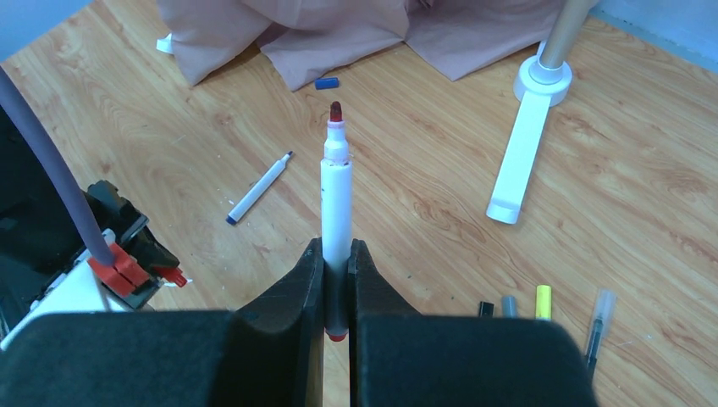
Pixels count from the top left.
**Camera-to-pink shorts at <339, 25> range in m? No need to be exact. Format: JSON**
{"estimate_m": 0.48}

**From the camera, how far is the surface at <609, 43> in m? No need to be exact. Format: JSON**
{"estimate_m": 0.44}

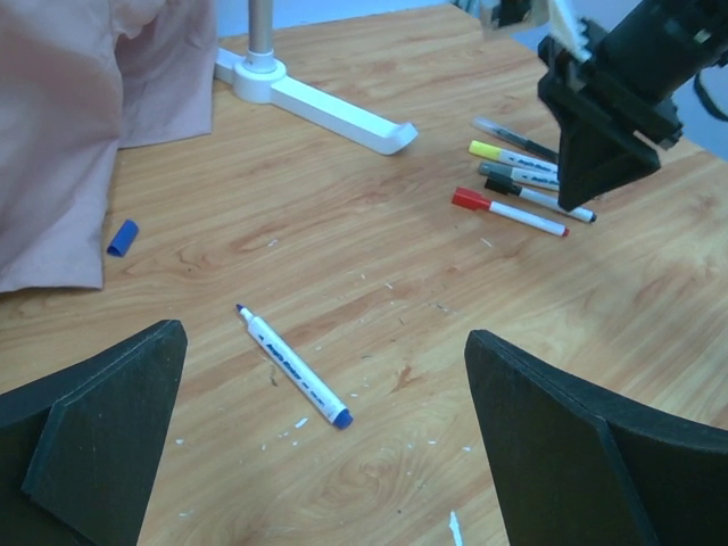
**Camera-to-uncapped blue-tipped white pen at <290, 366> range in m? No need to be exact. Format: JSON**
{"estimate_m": 0.31}

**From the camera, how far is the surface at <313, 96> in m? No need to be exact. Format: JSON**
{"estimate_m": 0.51}

